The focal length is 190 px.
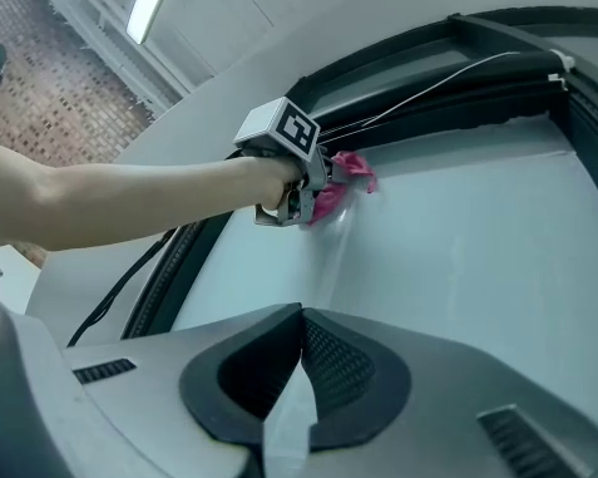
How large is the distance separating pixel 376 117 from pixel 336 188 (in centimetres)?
14.7

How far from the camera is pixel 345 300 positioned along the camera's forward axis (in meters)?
0.239

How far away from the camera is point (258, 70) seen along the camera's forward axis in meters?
0.727

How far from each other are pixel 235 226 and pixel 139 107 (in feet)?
6.026

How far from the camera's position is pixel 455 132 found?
9.94 inches

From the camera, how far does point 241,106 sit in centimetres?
67.3

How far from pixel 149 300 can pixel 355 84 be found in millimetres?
1215

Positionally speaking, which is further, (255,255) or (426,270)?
(255,255)

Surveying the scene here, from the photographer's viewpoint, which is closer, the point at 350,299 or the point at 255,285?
the point at 350,299

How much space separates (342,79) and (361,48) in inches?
8.77

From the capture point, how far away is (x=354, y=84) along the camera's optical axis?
759 millimetres

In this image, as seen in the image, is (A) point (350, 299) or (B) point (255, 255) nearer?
(A) point (350, 299)

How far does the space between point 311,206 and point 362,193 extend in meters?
0.114

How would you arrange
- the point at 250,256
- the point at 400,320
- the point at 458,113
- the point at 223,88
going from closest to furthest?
the point at 400,320 → the point at 458,113 → the point at 250,256 → the point at 223,88

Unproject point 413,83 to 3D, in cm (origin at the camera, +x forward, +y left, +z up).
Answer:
(21.9, -19.1, 25.0)

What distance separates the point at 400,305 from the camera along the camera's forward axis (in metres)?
0.197

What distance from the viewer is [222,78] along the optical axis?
0.585 m

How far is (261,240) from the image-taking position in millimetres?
413

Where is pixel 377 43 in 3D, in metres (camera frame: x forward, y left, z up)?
(0.672, -0.446, 1.072)

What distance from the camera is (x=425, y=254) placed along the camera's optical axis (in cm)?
20.7

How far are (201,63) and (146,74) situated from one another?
572mm

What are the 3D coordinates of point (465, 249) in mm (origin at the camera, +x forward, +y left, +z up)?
(179, -193, -18)

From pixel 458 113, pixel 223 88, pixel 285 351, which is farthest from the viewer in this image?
pixel 223 88
